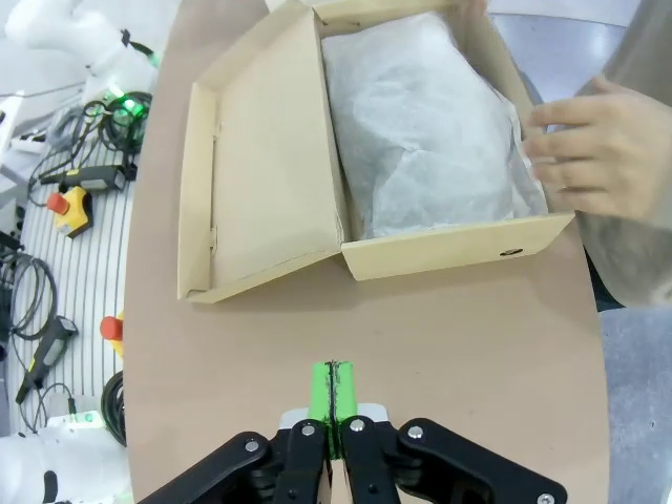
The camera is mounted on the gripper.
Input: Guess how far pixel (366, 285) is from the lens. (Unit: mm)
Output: 423 millimetres, roughly.
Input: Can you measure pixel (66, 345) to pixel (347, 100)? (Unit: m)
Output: Best guess: 0.696 metres.
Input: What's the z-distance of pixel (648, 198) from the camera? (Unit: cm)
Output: Maybe 19.3 centimetres.
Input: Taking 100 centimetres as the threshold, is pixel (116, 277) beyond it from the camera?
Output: No
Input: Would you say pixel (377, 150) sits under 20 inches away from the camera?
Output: Yes
